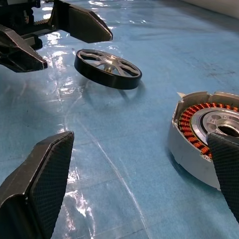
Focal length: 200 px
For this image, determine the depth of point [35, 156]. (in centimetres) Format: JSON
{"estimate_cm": 7.2}
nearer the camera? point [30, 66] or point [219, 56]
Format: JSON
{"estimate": "point [30, 66]"}
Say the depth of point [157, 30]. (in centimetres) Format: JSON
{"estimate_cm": 45.7}
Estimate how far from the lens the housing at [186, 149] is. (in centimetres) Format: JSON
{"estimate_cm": 14.1}
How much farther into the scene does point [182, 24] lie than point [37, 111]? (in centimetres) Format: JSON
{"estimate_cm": 30.2}
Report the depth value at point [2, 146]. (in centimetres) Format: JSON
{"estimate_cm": 16.1}
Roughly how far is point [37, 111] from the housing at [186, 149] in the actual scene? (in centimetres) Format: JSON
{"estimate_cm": 14.7}
